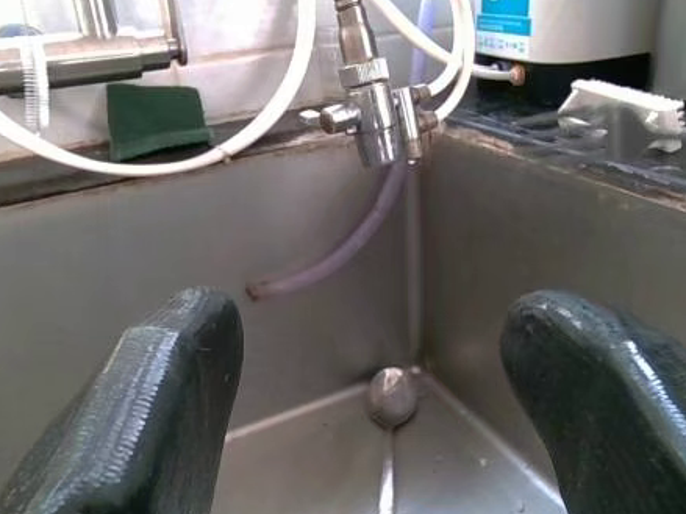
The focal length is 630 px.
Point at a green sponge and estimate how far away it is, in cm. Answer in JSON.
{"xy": [150, 117], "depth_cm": 41.1}
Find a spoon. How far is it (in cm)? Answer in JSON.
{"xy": [389, 405], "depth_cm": 48.3}
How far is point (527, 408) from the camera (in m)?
0.100
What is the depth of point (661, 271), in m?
0.292
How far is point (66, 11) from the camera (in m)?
0.386
